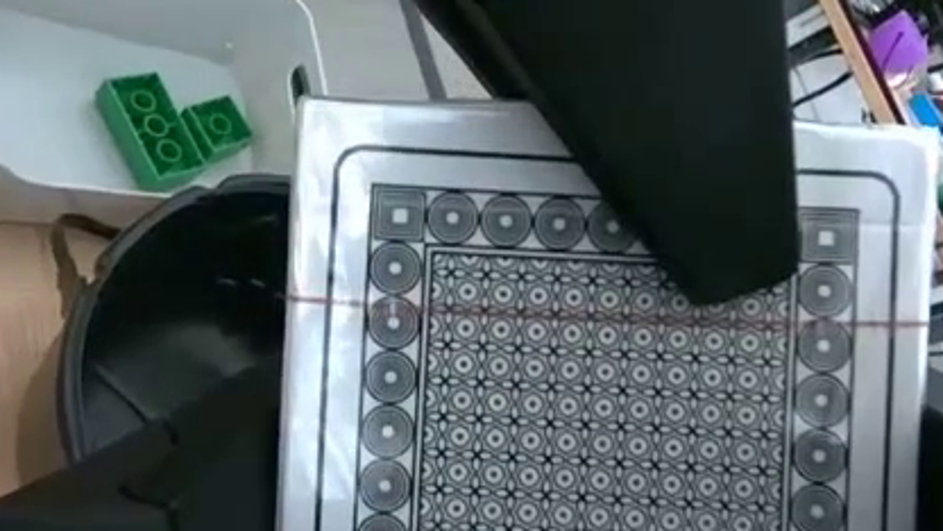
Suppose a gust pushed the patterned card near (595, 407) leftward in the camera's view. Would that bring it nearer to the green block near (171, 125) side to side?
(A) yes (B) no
A
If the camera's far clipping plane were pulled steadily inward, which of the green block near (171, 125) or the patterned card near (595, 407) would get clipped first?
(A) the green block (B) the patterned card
A
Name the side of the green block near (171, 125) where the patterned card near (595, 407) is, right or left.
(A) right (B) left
A
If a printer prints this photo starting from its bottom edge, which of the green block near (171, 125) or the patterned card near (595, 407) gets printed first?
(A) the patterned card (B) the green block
A
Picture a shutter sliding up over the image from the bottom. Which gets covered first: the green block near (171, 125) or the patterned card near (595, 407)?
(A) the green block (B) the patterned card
B
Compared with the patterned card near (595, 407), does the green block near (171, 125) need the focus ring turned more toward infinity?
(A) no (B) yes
B
